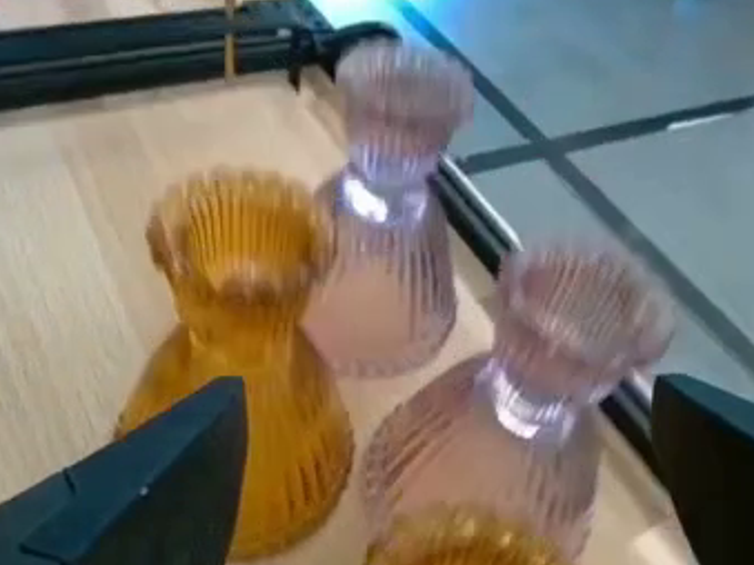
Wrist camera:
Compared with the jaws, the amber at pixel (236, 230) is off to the left.
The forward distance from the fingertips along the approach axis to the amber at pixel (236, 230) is 0.05 m.
